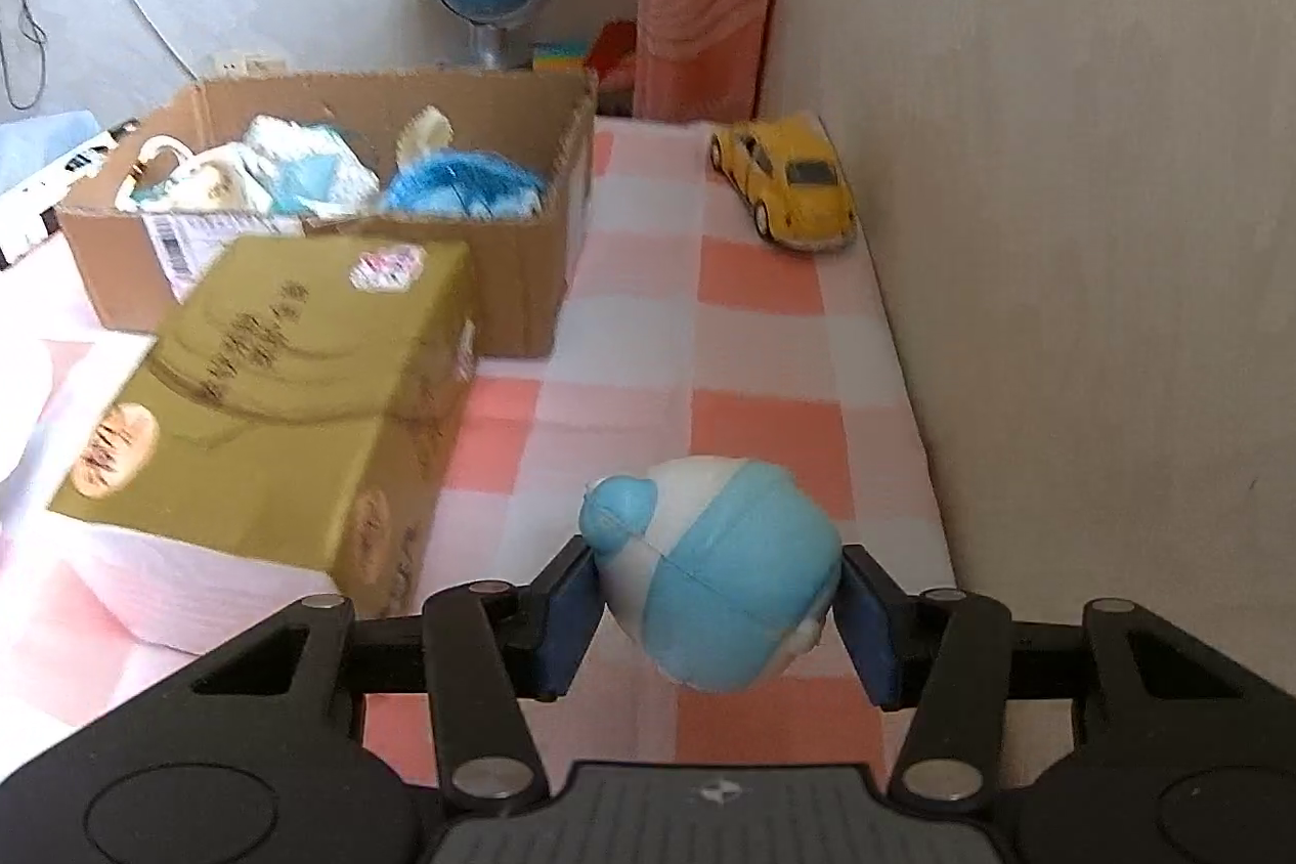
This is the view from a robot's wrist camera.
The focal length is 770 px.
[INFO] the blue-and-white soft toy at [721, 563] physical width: 4.1 centimeters
